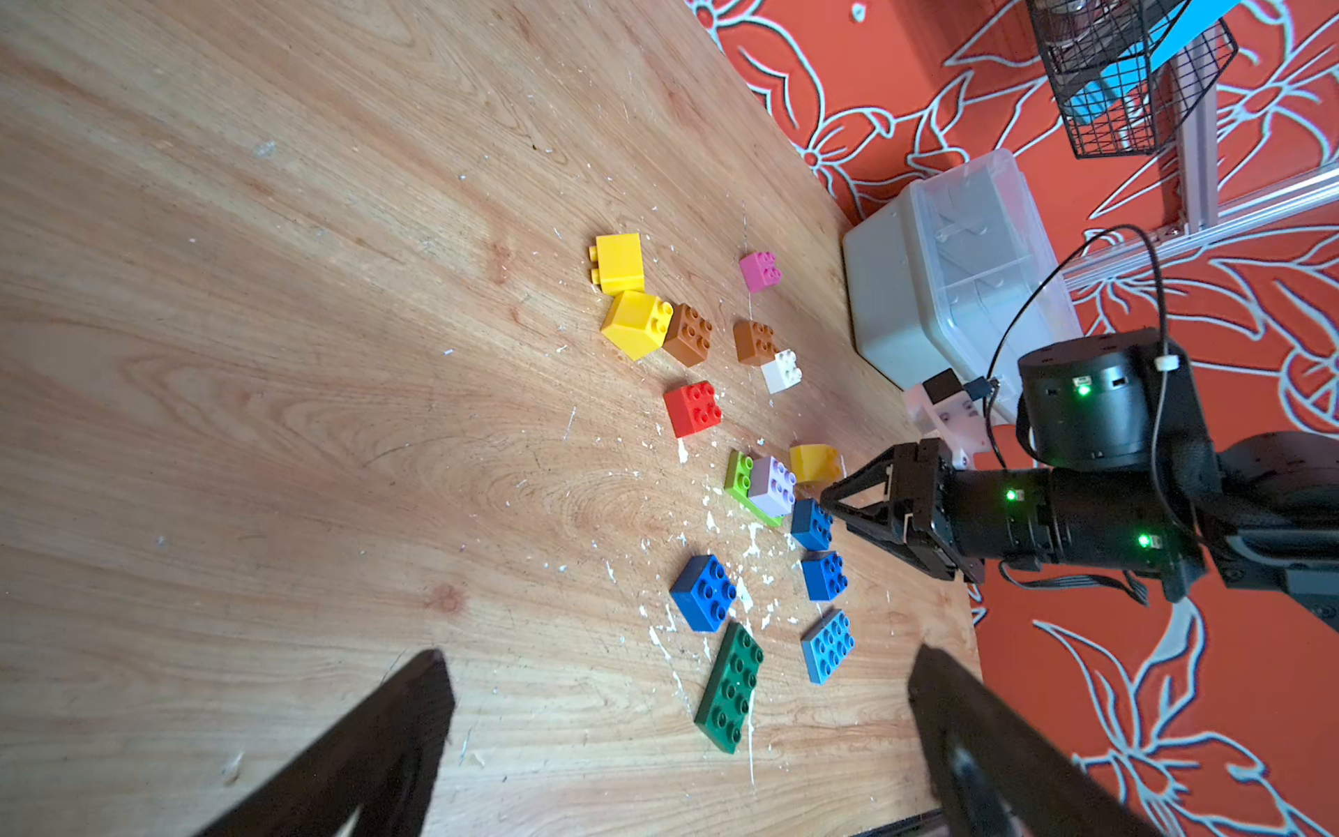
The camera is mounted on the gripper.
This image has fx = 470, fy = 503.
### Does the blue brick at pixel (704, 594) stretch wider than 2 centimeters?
yep

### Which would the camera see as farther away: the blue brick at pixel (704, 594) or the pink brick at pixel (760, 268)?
the pink brick

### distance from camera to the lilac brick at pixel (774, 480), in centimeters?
35.9 centimeters

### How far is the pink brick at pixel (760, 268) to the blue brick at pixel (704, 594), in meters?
0.291 meters

